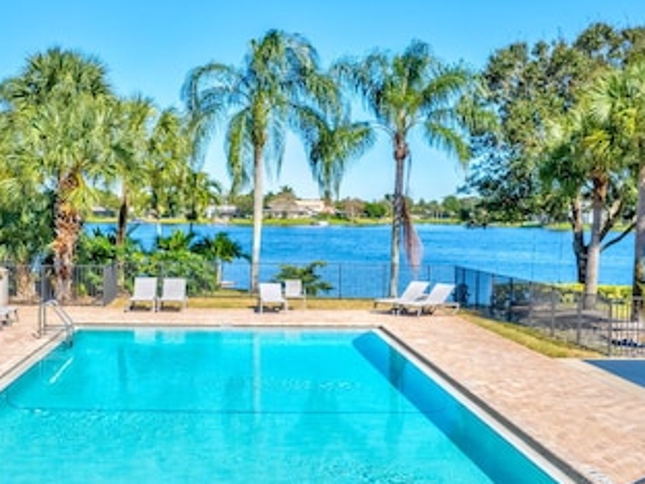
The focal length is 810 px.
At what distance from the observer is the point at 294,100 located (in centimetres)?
2338

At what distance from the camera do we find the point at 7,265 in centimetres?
2087

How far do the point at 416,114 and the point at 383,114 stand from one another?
3.06 feet

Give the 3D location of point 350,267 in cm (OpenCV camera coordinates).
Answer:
(87, 85, 2670)

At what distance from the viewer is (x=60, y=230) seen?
67.6 ft

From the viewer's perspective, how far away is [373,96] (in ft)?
77.4

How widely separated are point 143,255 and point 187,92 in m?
4.99

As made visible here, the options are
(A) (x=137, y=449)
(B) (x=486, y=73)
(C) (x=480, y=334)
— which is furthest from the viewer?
(B) (x=486, y=73)

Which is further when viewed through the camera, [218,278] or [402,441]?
[218,278]

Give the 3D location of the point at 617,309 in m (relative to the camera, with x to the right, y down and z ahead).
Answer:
(6.99, 1.62, 20.12)

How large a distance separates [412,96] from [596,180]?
538cm

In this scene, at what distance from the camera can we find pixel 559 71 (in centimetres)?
3139

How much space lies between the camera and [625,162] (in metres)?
20.6

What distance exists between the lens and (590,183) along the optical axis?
2365cm

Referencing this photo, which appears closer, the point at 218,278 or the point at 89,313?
the point at 89,313

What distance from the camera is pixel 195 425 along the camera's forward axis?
10769 millimetres

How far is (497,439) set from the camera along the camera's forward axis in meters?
9.82

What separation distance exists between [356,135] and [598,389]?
12.7 metres

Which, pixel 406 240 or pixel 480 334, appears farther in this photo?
pixel 406 240

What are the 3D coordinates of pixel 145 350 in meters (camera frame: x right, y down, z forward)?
(-3.63, 2.23, 16.22)

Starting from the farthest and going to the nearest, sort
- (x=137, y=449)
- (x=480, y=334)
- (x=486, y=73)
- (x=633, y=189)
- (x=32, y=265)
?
(x=486, y=73), (x=633, y=189), (x=32, y=265), (x=480, y=334), (x=137, y=449)

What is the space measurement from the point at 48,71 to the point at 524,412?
21.0 meters

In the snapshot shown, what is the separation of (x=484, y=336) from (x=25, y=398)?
32.7ft
